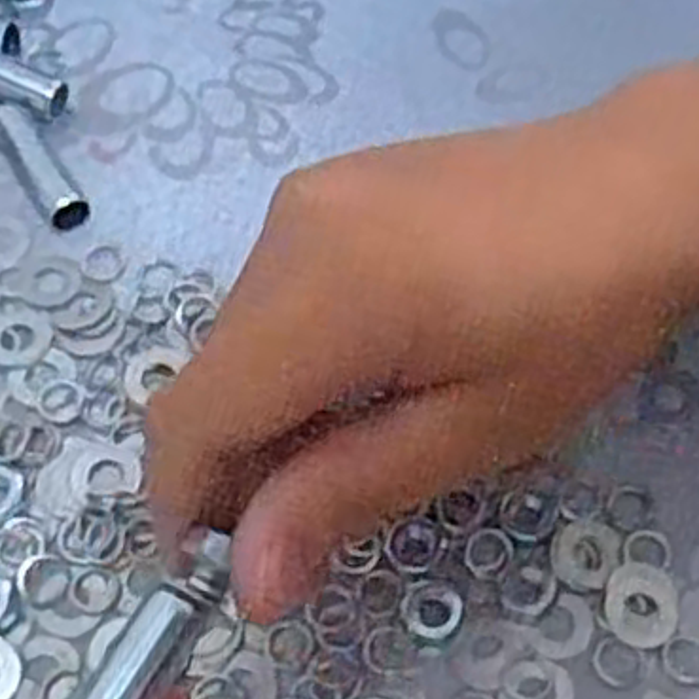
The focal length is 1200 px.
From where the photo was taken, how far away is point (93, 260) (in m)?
0.32

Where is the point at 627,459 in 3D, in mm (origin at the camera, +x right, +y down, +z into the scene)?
(66, 26, 280)

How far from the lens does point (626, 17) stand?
35.8cm

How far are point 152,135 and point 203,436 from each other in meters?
0.16

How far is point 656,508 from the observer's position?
274mm

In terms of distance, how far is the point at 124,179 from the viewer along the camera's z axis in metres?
0.33

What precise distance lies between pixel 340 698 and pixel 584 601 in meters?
0.06

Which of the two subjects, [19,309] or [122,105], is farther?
[122,105]

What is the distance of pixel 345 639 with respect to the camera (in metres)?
0.26

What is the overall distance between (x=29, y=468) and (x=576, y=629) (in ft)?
0.44

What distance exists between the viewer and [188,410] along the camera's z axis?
206 mm

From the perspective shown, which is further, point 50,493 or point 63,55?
point 63,55

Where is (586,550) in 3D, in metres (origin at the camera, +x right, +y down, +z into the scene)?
(0.054, 0.046, 0.268)

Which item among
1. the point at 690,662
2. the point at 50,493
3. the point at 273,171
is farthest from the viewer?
the point at 273,171

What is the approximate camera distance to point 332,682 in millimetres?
258

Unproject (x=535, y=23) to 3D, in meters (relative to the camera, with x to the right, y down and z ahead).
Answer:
(0.055, -0.095, 0.357)

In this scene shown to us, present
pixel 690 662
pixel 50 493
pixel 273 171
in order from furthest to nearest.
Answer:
pixel 273 171
pixel 50 493
pixel 690 662

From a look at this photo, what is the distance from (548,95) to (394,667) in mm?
171

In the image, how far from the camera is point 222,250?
0.32m

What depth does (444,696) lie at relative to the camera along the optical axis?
25.5 centimetres

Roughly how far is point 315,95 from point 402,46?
0.03 metres
